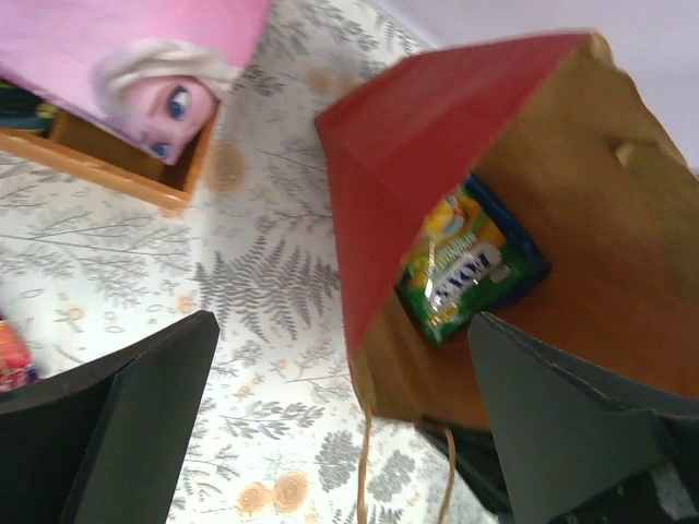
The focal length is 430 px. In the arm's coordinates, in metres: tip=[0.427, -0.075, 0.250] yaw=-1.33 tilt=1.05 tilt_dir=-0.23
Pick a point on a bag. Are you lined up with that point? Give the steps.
Bag: at (595, 186)
Going straight down, the gripper lands at: (158, 293)
Gap right in the image: about 0.234 m
Gap up in the image: about 0.078 m
Image right, in the arm's axes = (cos(yaw), sin(yaw)) = (cos(-1.33), sin(-1.33)) = (0.238, -0.971)
Image up, in the arm's axes = (-sin(yaw), cos(yaw)) = (0.971, 0.238)
Move = gap right * image right + gap up * image up = 0.234 * (0.238, -0.971) + 0.078 * (0.971, 0.238) = (0.131, -0.209) m
Target = tip + move = (0.427, -0.075) + (0.131, -0.209) = (0.558, -0.284) m
Distance to move = sqrt(0.131^2 + (-0.209)^2) = 0.247 m
Lined up (within 0.02 m)? 0.247 >= 0.02, so no
